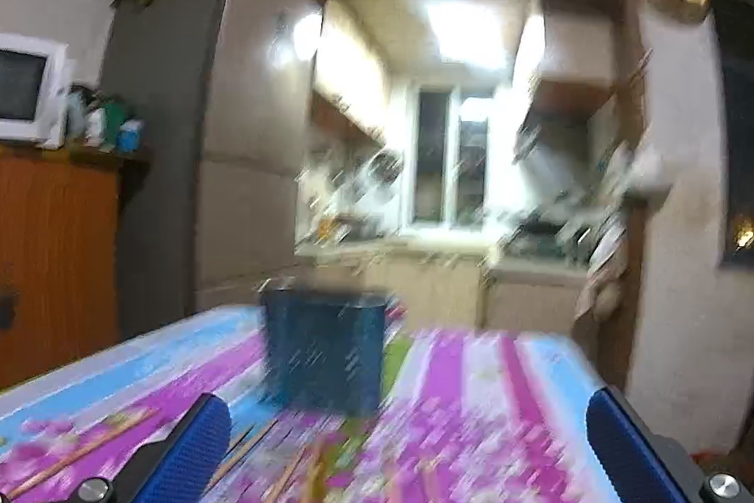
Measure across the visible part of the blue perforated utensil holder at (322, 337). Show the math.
Physical size: about 13.4 cm
Edges: (266, 346), (383, 356)
Size in the image = sqrt((383 - 266)^2 + (356 - 346)^2) = 117 px
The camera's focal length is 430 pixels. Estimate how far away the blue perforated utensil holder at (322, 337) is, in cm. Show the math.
Distance from the camera = focal length * physical size / size in the image = 430 * 13.4 / 117 = 49.2 cm
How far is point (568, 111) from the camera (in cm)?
220.2
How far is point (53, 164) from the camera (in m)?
0.750
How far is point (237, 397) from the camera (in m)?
0.499
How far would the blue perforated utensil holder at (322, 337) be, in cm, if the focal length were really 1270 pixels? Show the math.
Distance from the camera = focal length * physical size / size in the image = 1270 * 13.4 / 117 = 145.5 cm
